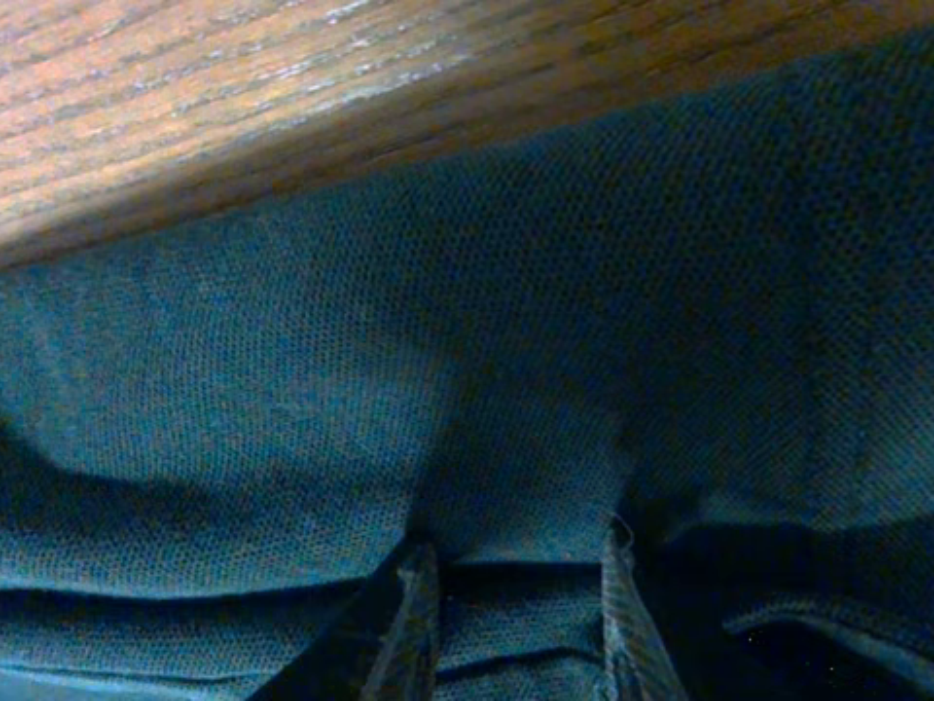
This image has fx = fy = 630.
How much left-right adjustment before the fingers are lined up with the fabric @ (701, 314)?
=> Right: 2.2 centimetres.
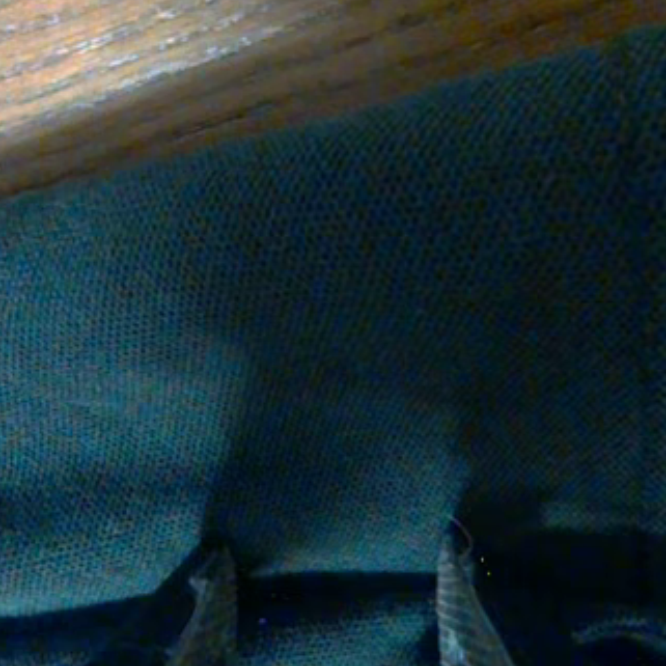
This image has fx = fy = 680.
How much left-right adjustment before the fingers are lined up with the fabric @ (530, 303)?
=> Right: 2.2 centimetres.
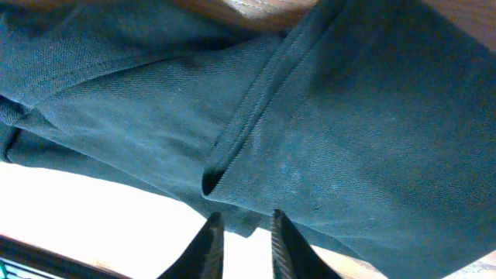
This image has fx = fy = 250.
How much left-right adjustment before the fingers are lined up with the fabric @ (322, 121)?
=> Right: 4.1 centimetres.
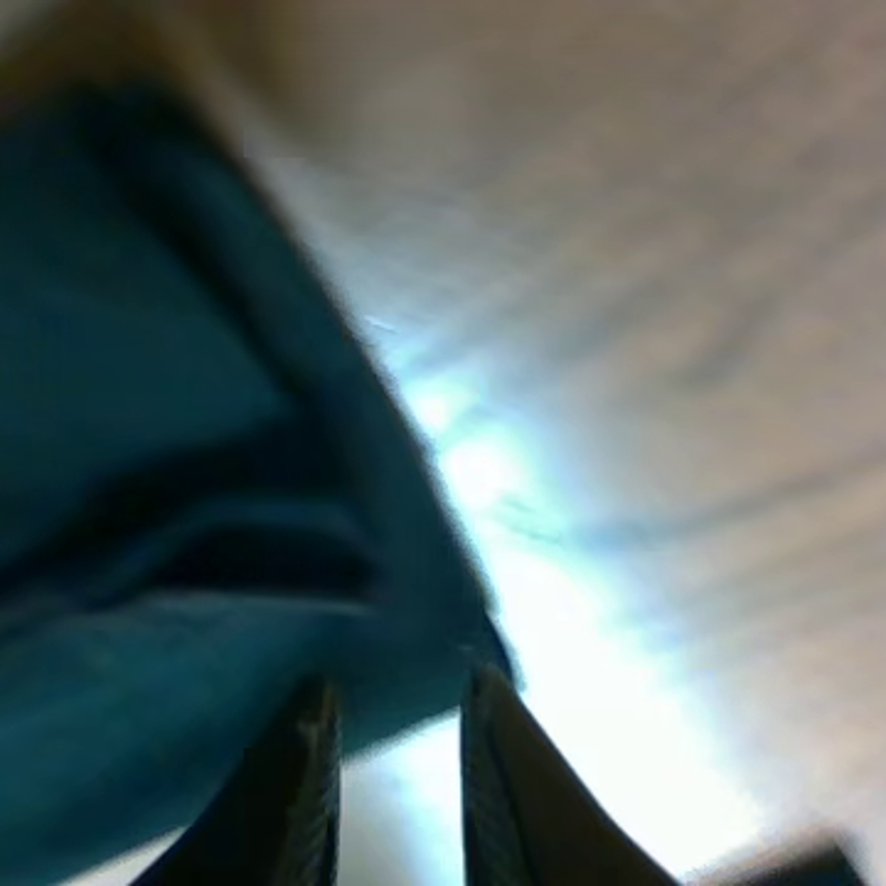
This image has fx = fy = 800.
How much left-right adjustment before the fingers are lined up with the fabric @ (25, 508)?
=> Left: 6.8 centimetres.
